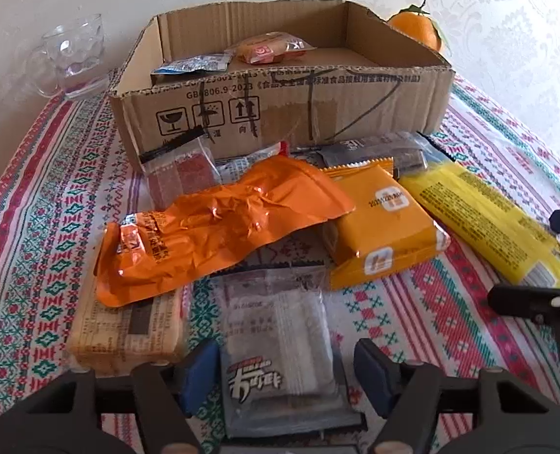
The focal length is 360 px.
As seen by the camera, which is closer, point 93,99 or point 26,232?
point 26,232

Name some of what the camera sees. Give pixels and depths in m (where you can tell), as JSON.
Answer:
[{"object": "glass cup", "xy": [71, 60]}, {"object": "clear snack packet", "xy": [281, 352]}, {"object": "crumpled orange pouch", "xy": [223, 230], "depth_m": 0.171}, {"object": "orange-yellow snack bag", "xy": [384, 230], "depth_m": 0.175}, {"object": "pale biscuit pack", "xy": [130, 328], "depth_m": 0.147}, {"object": "open cardboard box", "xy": [291, 108], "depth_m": 0.236}]

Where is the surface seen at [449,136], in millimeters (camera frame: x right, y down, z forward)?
(152, -85, 297)

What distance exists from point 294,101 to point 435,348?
174 mm

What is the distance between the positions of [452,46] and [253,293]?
1.840 ft

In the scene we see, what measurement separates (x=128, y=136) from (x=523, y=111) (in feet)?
2.443

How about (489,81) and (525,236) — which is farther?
(489,81)

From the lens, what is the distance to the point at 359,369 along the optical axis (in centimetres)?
12.7

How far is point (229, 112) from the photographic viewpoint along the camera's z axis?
229mm

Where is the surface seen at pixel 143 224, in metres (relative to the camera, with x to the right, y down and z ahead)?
(-0.064, -0.002, 0.162)

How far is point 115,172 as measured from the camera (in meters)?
0.264

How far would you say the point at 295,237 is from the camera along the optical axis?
0.188m

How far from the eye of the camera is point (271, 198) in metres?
0.181

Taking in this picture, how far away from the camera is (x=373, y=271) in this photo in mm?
175

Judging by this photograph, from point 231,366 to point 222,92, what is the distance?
0.164 m

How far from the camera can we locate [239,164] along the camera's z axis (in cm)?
22.7

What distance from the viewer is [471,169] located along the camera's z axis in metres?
0.260

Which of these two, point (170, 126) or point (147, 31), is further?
point (147, 31)
